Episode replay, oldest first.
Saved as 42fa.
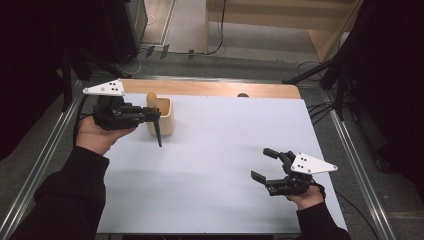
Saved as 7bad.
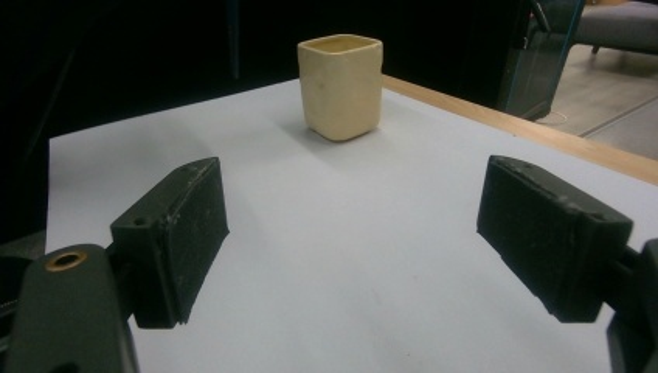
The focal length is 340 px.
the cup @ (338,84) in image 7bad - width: 0.10 m
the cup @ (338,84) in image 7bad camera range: 0.38 m
